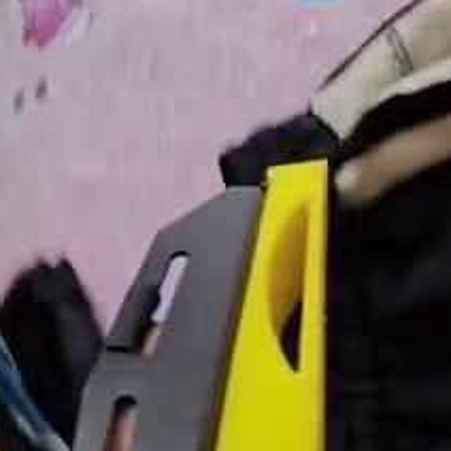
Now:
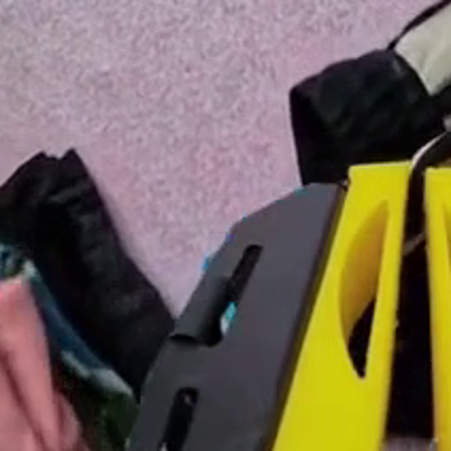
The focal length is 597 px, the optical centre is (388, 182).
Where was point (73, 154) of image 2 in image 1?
[65, 260]
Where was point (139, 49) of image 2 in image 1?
[114, 156]
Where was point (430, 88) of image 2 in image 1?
[342, 135]
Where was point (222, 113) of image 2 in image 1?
[179, 201]
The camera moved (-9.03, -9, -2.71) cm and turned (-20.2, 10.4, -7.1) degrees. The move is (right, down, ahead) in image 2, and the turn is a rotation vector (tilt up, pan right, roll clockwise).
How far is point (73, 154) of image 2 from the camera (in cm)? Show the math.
Match in image 1: (65, 260)
Lens distortion: too large to triangulate
Depth ≈ 36.0 cm
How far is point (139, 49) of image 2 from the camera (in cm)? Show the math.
Match in image 1: (114, 156)
Lens distortion: too large to triangulate
Depth ≈ 34.0 cm
